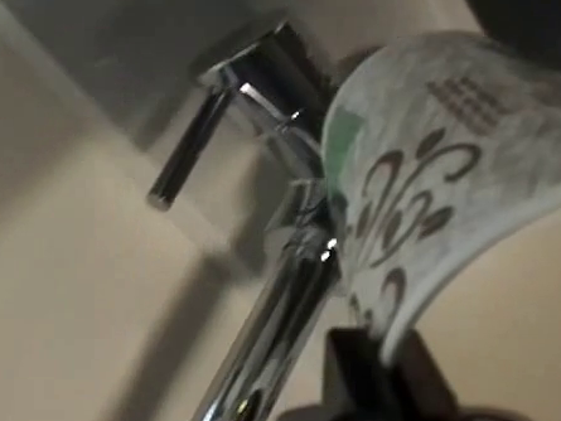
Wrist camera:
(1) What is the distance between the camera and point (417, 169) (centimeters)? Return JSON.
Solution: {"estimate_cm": 17}
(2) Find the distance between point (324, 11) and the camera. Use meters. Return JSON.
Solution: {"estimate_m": 0.46}
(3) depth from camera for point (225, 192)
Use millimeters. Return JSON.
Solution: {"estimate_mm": 466}
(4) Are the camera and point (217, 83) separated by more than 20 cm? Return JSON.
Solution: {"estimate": true}
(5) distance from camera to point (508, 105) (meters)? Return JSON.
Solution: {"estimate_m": 0.18}
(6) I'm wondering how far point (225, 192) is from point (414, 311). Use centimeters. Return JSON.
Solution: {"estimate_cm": 32}
